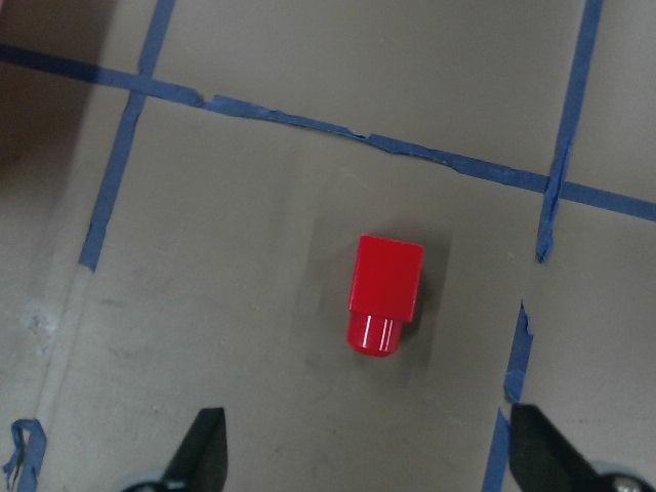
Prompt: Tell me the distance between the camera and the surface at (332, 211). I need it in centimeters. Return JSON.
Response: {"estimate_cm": 26.1}

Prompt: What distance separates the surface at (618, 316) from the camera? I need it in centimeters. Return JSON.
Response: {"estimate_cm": 25.6}

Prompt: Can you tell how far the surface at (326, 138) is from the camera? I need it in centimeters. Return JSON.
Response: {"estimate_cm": 26.3}

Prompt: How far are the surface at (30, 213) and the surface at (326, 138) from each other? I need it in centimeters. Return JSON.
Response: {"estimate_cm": 16.8}

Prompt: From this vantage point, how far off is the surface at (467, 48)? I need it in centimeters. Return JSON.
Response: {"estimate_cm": 26.6}

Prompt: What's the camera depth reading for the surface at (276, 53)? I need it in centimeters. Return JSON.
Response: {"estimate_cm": 26.7}

